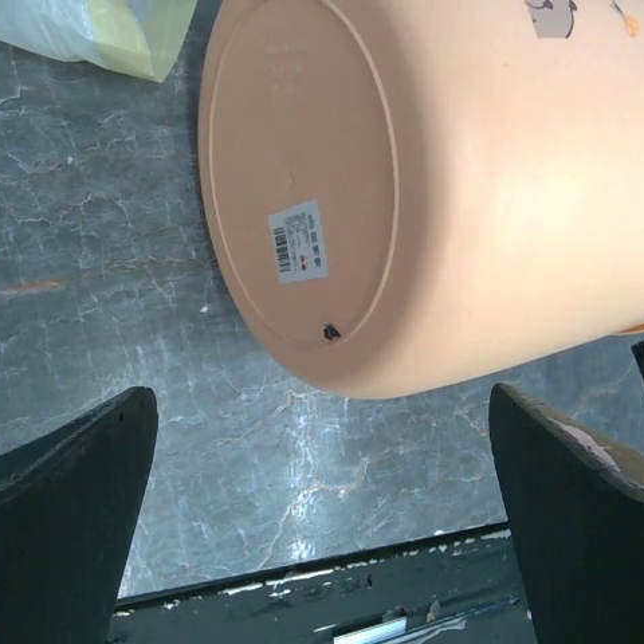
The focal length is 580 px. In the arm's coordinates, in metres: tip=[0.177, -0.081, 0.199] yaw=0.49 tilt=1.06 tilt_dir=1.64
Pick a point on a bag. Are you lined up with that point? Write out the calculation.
Bag: pixel (122, 34)
Where the gripper would land if lowered vertically: (103, 371)
Error right in the image: about -0.007 m, after correcting for the viewing angle (in raw pixels, the point is right of the landing spot)
Error up in the image: about 0.158 m
Image right, in the arm's axes = (cos(yaw), sin(yaw)) = (cos(0.49), sin(0.49)) = (0.882, 0.471)
Image up, in the arm's axes = (-sin(yaw), cos(yaw)) = (-0.471, 0.882)
Move = error right * image right + error up * image up = -0.007 * (0.882, 0.471) + 0.158 * (-0.471, 0.882) = (-0.081, 0.136) m
New position = tip + move = (0.177, -0.081) + (-0.081, 0.136) = (0.096, 0.055) m
Distance to move = sqrt((-0.081)^2 + 0.136^2) = 0.158 m
Lined up (within 0.02 m)? 0.158 >= 0.02, so no
